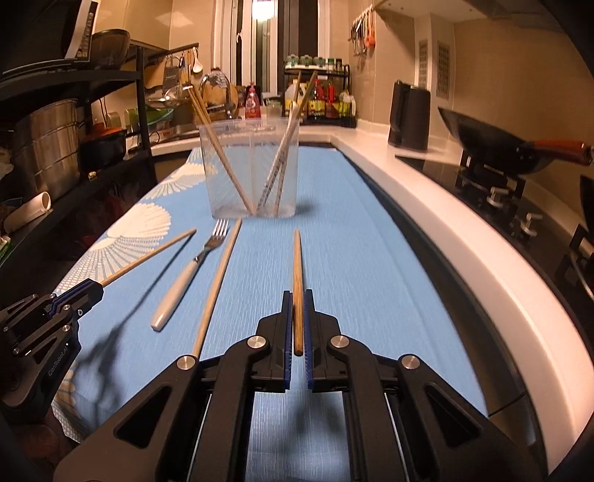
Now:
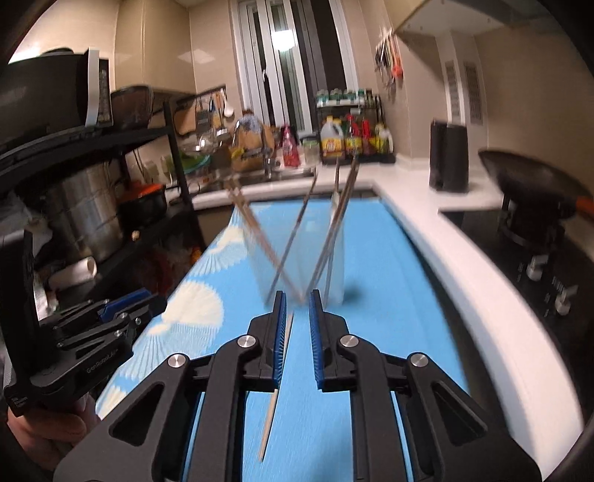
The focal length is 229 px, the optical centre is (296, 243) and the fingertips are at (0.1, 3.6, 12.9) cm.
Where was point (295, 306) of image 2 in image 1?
[245, 215]
